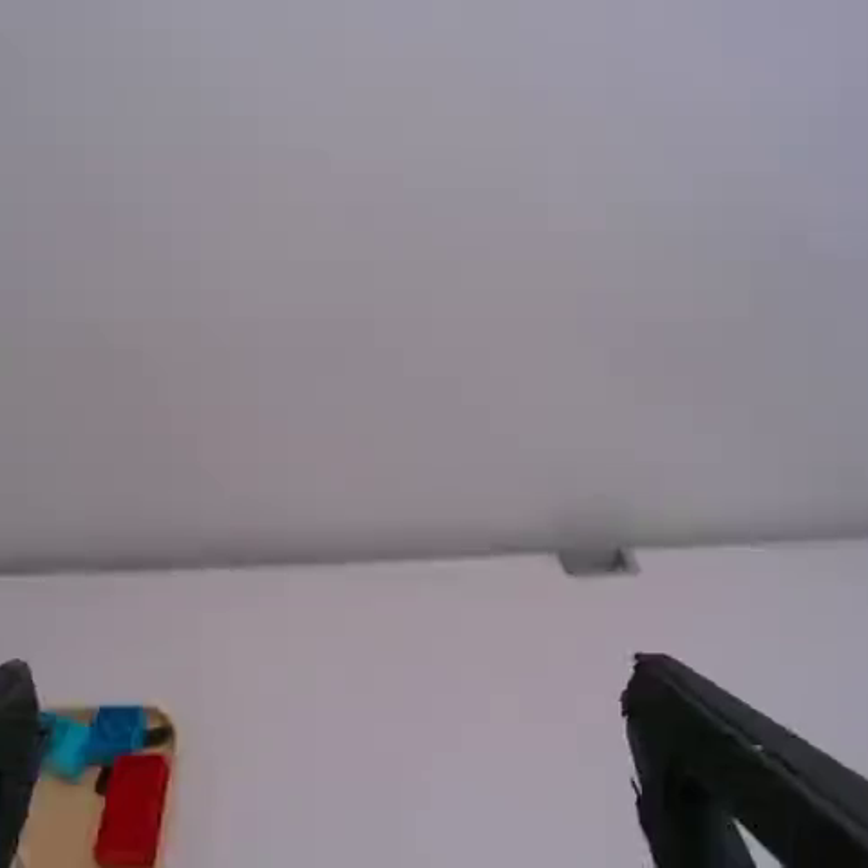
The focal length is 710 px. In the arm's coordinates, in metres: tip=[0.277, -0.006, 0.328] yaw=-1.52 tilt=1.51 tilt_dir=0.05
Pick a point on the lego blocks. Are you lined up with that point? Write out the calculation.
Lego blocks: at (132, 811)
Going straight down, the gripper lands: below the picture
Offset right in the picture ≈ -0.137 m
Offset up in the picture ≈ 0.197 m
Picture right, in the arm's axes = (cos(yaw), sin(yaw)) = (cos(-1.52), sin(-1.52)) = (0.051, -0.999)
Picture up, in the arm's axes = (-sin(yaw), cos(yaw)) = (0.999, 0.051)
Move = offset right × picture right + offset up × picture up = -0.137 × (0.051, -0.999) + 0.197 × (0.999, 0.051) = (0.190, 0.147) m
Target = tip + move = (0.277, -0.006) + (0.190, 0.147) = (0.467, 0.141) m
Length of the move = √(0.190² + 0.147²) = 0.240 m
Lined up (within 0.02 m)? 0.240 ≥ 0.02, so no
